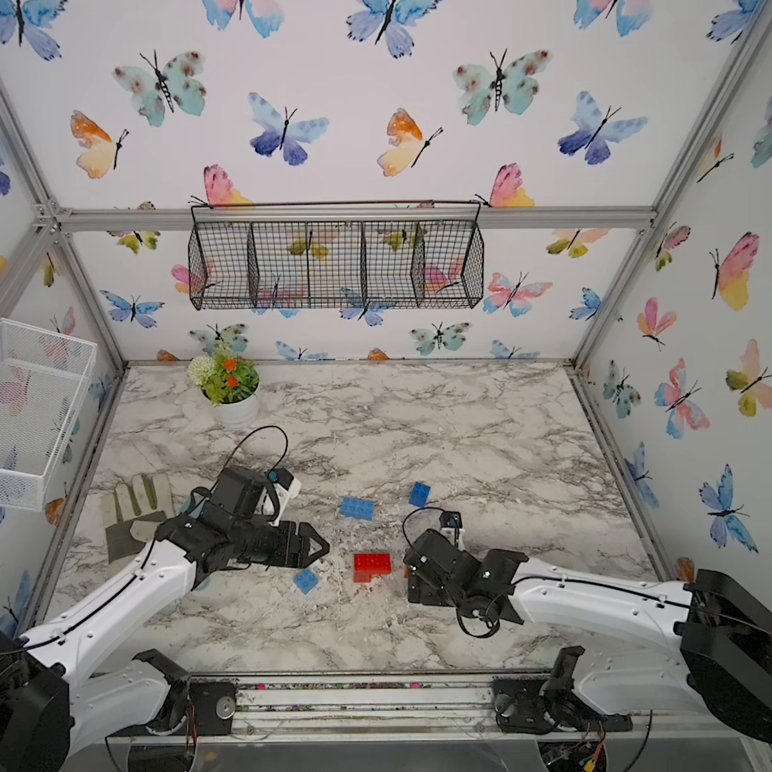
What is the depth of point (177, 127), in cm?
84.5
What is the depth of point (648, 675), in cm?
53.6
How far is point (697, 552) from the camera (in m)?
0.892
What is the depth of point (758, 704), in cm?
40.8
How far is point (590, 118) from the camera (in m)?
0.836
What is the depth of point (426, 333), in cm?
120.9
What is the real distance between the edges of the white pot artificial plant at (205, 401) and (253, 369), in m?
0.115
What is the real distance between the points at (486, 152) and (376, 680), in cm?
93.2
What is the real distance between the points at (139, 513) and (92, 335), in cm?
46.7
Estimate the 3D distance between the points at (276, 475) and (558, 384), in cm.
79.1
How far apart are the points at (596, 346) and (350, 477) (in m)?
0.707
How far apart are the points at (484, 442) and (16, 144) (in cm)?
106.1
